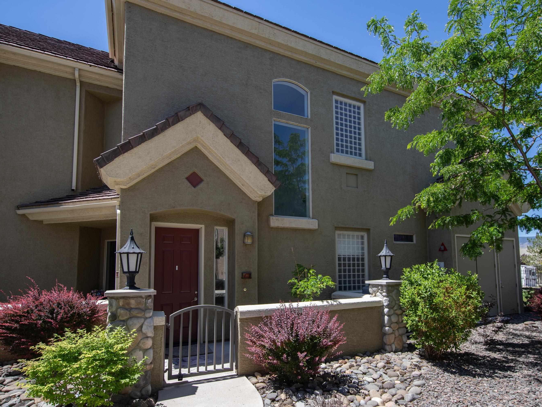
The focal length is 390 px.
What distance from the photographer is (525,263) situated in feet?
128

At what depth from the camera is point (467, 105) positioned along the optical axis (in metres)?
9.63

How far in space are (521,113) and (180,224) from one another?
27.5 ft

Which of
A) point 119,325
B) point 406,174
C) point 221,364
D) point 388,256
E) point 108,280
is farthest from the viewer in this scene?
point 406,174

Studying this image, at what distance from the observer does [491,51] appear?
8.70 m

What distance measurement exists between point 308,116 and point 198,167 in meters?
4.14

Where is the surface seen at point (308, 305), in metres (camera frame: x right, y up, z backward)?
(0.72, -1.95, -7.45)

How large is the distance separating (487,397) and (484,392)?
231mm

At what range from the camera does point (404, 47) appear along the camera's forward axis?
9718mm

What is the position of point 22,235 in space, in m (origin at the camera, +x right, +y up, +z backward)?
(-5.97, -0.76, -9.54)

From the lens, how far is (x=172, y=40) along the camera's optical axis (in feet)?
30.6

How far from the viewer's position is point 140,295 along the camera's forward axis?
5.89 m

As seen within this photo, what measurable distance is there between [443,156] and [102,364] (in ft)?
27.7

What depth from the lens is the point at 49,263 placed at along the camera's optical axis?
32.1 feet

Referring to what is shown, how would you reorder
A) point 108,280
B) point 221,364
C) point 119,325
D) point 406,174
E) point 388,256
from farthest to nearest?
point 406,174
point 108,280
point 388,256
point 221,364
point 119,325

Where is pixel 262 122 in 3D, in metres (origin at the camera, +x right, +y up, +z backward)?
(-0.21, 2.14, -10.32)

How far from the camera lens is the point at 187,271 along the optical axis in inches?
348

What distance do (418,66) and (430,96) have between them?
80 cm

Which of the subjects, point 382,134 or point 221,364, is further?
point 382,134

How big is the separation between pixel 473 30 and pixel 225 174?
6.50 metres

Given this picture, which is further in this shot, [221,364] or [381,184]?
[381,184]

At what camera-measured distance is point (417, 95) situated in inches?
373
